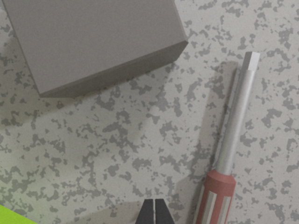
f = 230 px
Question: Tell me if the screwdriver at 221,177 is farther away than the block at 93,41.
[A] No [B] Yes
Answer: B

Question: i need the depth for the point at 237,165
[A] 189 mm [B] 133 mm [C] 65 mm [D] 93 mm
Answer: B

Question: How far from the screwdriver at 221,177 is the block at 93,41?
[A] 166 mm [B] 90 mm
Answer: B

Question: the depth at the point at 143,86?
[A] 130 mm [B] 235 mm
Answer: A

